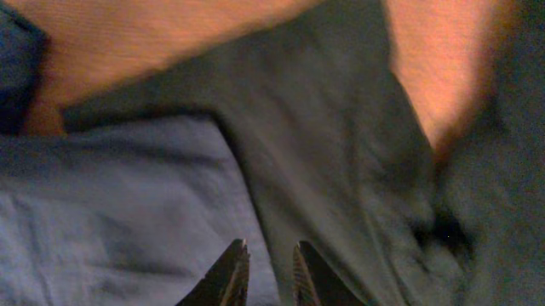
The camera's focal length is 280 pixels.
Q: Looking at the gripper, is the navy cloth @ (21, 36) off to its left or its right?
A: left
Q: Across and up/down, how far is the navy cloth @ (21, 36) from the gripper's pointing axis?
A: 243 mm to the left and 63 mm up
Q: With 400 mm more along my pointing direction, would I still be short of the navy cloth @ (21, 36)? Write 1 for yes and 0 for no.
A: 0
